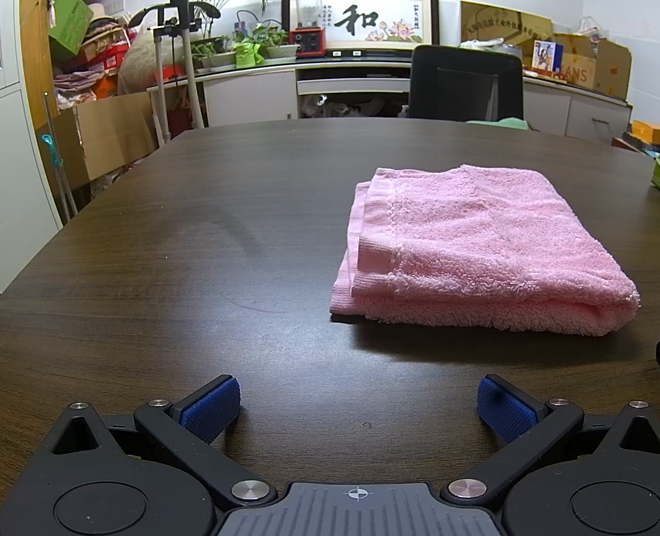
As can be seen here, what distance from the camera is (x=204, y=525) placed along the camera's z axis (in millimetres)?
48

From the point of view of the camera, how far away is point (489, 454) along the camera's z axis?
4.62 inches

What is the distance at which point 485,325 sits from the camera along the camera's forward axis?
0.549 ft

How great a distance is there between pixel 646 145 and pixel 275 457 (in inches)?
60.73

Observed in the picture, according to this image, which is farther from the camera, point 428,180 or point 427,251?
point 428,180

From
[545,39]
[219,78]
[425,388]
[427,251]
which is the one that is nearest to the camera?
[425,388]

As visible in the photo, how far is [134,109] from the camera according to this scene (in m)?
1.38

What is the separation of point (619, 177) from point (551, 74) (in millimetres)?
1445

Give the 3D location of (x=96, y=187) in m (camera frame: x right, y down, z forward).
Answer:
(-1.009, -0.359, 1.324)

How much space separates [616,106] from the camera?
1.24 meters

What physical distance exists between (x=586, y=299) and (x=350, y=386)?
0.414 feet

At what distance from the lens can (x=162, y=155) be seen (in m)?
0.49

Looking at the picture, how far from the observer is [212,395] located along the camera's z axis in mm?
114

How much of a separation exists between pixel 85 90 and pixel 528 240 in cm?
208.9

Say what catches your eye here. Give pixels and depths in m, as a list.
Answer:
- pink towel (475, 252): 0.180 m
- dark wooden table (203, 256): 0.244 m

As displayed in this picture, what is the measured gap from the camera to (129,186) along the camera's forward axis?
0.39 metres

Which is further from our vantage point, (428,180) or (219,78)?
(219,78)

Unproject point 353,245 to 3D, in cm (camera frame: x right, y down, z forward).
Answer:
(1.3, -1.3, 21.2)
